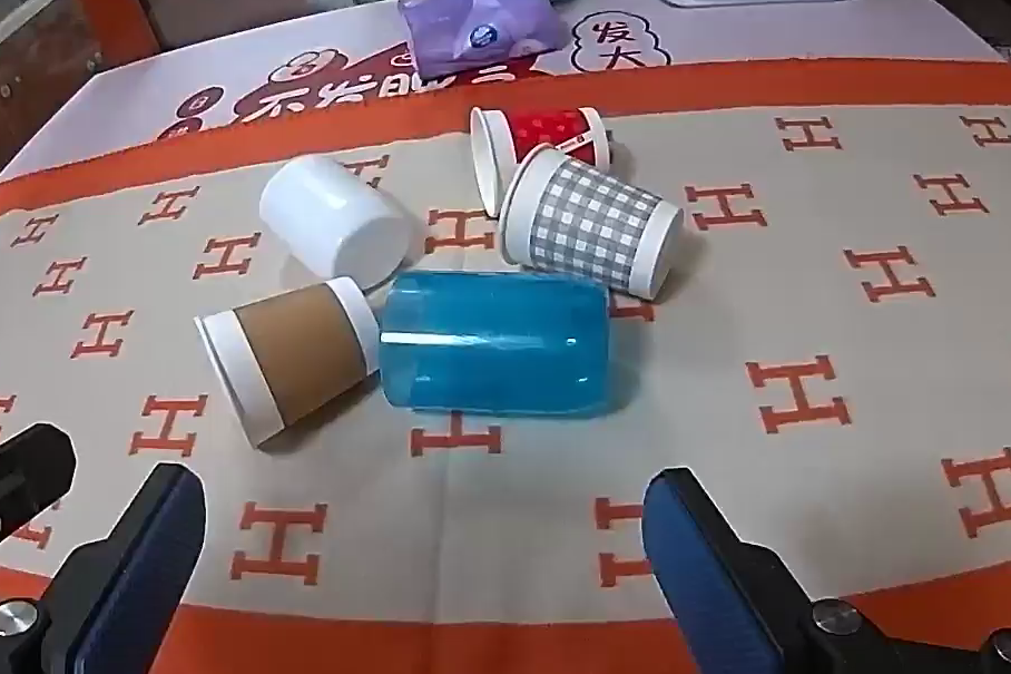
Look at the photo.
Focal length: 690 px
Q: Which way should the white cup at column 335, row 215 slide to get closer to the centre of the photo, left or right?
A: right
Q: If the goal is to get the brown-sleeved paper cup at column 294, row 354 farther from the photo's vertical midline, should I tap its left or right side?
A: right
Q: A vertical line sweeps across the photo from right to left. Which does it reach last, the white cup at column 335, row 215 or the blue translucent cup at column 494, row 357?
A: the white cup
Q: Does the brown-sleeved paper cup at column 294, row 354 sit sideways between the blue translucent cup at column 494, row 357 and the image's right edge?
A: no
